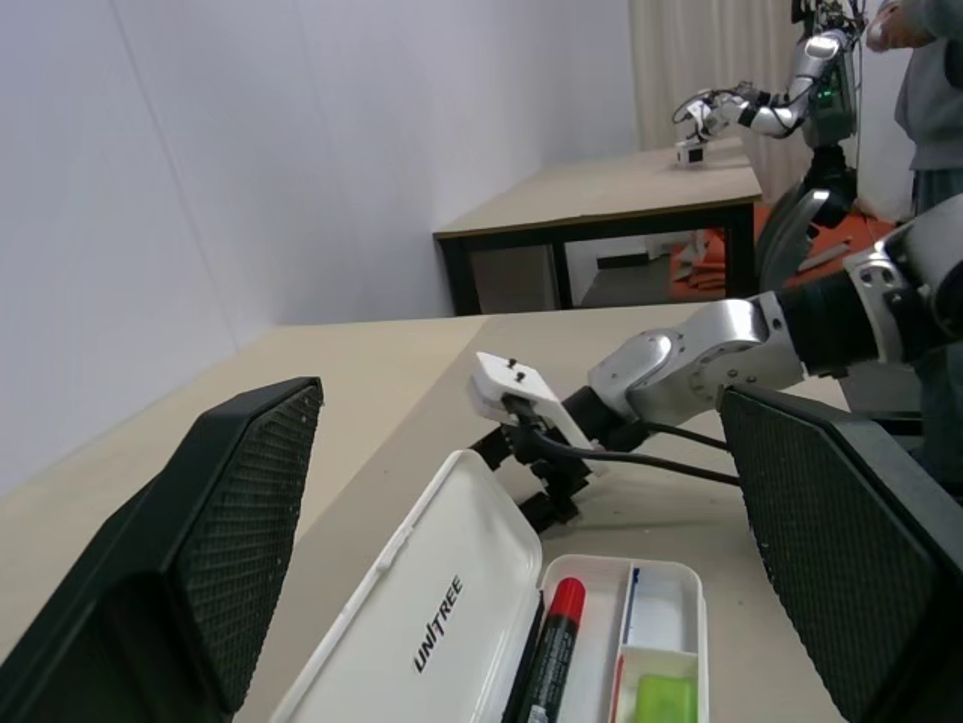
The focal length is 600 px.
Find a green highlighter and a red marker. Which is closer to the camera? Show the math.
Green highlighter: pixel (667, 699), depth ≈ 25.7 cm
Red marker: pixel (557, 643), depth ≈ 28.9 cm
Compare the depths: 25.7 < 28.9
Closer: green highlighter
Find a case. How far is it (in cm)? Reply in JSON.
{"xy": [426, 640], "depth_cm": 25.1}
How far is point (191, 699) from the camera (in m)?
0.07
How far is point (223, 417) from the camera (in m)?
0.08
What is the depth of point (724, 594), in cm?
32.0
